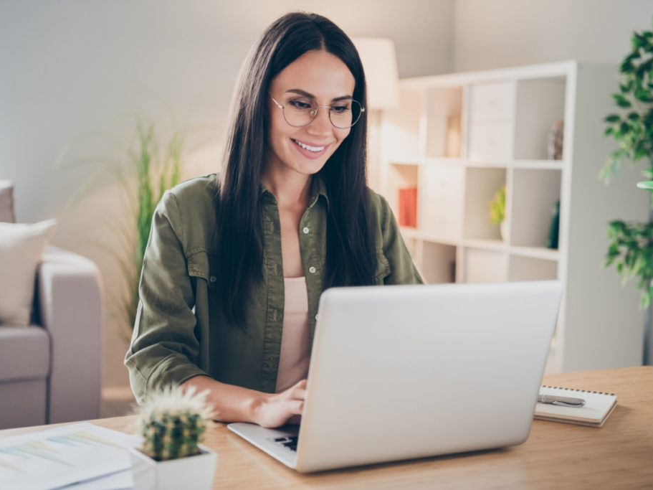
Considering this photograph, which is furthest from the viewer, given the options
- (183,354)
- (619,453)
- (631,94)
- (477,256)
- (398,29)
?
(398,29)

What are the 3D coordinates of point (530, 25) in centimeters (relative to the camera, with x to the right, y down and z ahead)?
(100, -108, 369)

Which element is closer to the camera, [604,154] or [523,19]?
[604,154]

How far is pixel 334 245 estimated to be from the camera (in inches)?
58.5

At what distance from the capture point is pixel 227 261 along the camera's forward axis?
135 cm

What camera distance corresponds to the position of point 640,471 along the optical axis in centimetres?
94

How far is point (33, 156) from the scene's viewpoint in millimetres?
3467

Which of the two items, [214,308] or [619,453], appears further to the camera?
[214,308]

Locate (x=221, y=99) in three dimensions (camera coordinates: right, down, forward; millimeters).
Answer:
(-534, -739, 3837)

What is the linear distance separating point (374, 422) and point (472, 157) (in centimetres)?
278

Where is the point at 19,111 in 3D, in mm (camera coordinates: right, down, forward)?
(-1383, -601, 3427)

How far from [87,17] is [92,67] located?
0.73 ft

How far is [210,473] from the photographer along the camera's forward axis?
77 centimetres

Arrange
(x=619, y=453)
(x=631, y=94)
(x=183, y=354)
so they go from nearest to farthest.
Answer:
(x=619, y=453), (x=183, y=354), (x=631, y=94)

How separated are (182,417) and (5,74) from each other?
121 inches

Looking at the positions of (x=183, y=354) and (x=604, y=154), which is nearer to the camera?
(x=183, y=354)

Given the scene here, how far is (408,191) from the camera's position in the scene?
403cm

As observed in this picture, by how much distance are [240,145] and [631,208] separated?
6.86ft

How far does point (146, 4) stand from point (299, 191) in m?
2.50

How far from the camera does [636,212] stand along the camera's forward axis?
299 cm

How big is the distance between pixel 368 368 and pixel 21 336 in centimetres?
210

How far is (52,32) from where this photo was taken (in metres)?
3.44

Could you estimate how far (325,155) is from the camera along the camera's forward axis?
1.42 meters
